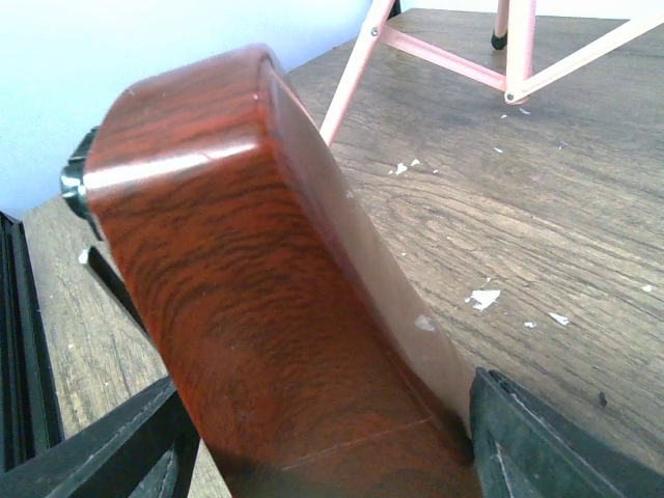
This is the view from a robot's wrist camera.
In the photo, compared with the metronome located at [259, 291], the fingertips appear lower.
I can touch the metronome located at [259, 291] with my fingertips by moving 12 mm left, 38 mm up and 17 mm back.
